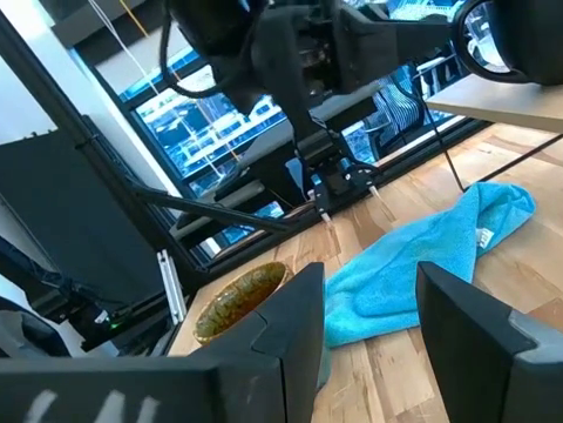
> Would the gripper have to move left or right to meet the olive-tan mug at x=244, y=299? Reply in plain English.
With respect to the fingers, the olive-tan mug at x=244, y=299 is located on the left.
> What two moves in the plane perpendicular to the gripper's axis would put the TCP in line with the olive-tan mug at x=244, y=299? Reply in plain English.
The in-plane displacement from the gripper axis to the olive-tan mug at x=244, y=299 amounts to 0.109m left and 0.168m down.
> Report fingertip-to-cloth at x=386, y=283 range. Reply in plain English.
The distance from the fingertips to the cloth at x=386, y=283 is 0.330m.
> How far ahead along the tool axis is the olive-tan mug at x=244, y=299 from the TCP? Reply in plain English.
Along the gripper's pointing direction, the olive-tan mug at x=244, y=299 lies ahead of the fingertips by 0.242m.
